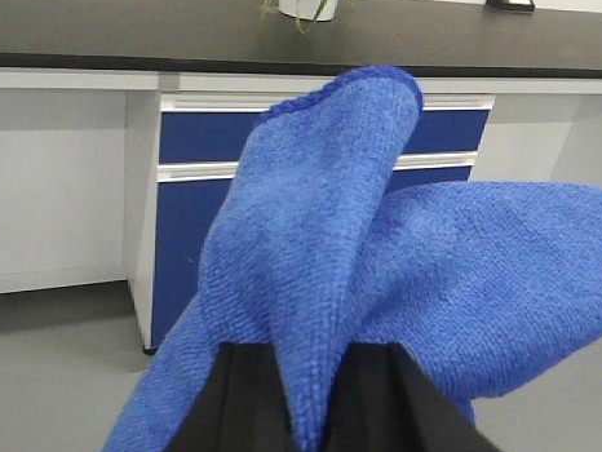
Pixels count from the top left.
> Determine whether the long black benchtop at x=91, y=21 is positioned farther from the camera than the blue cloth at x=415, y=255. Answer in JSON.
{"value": true}
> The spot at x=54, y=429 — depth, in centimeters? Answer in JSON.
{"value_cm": 135.1}
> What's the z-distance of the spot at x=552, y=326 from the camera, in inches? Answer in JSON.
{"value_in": 5.2}
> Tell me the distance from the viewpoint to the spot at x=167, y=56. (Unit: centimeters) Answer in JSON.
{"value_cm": 114.3}
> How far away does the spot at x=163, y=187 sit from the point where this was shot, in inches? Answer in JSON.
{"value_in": 50.2}
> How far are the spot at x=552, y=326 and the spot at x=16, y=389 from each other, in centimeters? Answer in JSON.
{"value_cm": 150.9}
